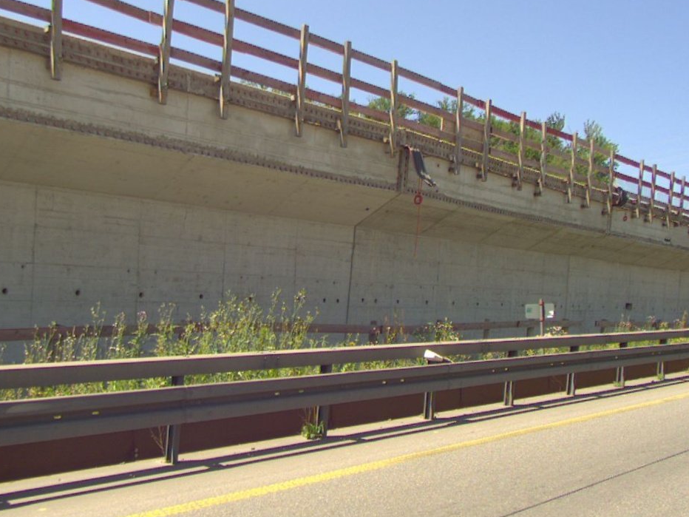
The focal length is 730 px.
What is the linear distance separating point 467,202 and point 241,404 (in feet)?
34.5

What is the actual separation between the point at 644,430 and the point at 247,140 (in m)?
6.55

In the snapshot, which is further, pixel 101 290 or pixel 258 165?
pixel 258 165

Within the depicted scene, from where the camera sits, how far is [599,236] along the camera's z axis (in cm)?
2208

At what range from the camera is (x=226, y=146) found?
433 inches

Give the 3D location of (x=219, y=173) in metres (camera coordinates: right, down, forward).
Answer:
(-1.94, -1.28, 11.31)

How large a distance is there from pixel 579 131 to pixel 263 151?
10831 millimetres

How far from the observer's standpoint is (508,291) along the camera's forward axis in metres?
19.8

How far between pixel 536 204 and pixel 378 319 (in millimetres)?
7085

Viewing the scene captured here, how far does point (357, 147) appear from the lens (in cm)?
1330

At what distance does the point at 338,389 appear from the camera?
7.60 m

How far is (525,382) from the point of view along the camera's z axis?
1287cm

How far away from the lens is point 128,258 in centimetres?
1087

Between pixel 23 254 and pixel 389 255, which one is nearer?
pixel 23 254

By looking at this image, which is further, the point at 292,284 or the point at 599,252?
the point at 599,252

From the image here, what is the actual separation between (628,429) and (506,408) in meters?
1.76

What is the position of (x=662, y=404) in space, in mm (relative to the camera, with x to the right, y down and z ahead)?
(4478, 2037, 11275)

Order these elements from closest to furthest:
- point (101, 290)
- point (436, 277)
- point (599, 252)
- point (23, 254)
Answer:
point (23, 254)
point (101, 290)
point (436, 277)
point (599, 252)

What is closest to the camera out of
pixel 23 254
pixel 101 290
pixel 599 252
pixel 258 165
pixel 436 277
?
pixel 23 254

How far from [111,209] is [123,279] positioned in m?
1.02

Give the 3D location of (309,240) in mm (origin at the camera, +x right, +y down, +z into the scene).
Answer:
(-683, -334, 13961)

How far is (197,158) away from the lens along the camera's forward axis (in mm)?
10682

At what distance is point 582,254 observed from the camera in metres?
23.1
